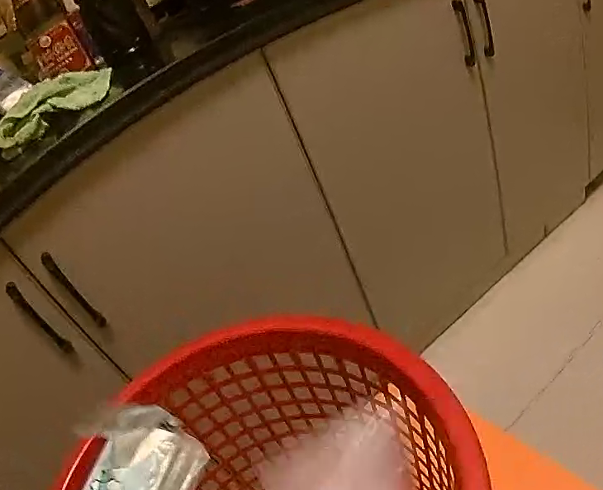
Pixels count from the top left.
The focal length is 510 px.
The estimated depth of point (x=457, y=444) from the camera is 156 millimetres.
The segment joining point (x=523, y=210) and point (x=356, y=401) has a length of 1000 millimetres.
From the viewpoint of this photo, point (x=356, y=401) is 239 millimetres away.
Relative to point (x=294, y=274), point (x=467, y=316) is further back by 332 millimetres.
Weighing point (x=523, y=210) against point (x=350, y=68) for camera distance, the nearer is point (x=350, y=68).
